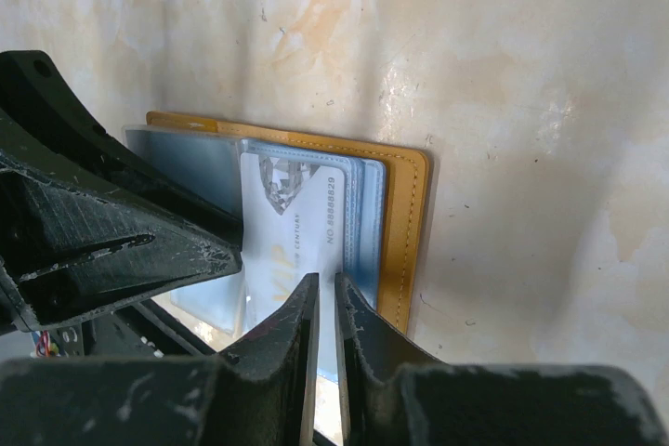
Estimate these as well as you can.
<question>How close are the fingertips to the silvery credit card at column 293, row 190, distance-wise? No need to be exact.</question>
<answer>From the end effector fingertips to the silvery credit card at column 293, row 190 it is 36 millimeters.</answer>
